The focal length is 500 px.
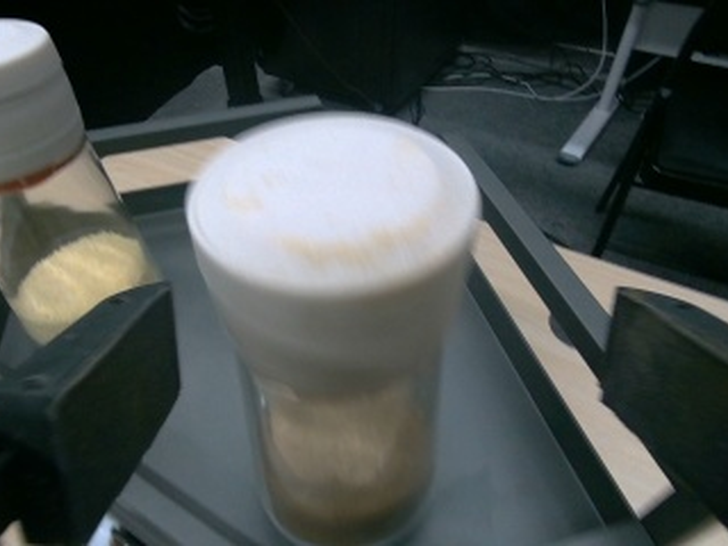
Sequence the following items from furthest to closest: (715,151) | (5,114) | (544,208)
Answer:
(544,208)
(715,151)
(5,114)

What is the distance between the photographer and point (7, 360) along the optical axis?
0.22 metres

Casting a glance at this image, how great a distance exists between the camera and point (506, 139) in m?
2.05

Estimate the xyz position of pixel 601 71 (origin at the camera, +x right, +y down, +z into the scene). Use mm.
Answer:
(1139, -967, 2404)

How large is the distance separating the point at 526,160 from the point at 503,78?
28.82 inches

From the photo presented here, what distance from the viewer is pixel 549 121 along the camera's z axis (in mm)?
2166

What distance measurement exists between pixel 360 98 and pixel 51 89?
2199 mm

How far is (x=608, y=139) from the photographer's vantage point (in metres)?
2.07

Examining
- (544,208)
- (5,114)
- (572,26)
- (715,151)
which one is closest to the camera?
(5,114)

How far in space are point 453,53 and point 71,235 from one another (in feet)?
8.90

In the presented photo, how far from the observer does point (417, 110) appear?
225.2 centimetres

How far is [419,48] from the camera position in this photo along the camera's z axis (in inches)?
87.62

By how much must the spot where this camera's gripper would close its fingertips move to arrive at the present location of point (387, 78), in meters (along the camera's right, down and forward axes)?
(0.096, -0.835, 1.994)

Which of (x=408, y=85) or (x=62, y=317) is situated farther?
(x=408, y=85)

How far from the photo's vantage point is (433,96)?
7.704ft

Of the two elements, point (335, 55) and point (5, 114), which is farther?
point (335, 55)

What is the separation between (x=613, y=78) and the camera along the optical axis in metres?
2.14

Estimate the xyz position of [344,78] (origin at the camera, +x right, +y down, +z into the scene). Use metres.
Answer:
(-0.087, -0.866, 2.195)

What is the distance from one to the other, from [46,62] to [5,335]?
145mm

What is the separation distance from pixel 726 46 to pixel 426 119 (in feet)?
3.98

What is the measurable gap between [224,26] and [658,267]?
62.23 inches

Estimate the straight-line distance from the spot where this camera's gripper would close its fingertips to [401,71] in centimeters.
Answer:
222.1

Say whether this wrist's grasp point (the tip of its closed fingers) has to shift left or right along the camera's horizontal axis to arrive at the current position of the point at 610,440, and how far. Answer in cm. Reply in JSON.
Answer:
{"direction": "right", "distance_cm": 15.2}

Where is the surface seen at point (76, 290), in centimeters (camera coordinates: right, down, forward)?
(-11.3, 0.7, 18.9)

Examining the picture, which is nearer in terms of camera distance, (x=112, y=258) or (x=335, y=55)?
(x=112, y=258)

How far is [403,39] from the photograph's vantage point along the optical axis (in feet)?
6.80
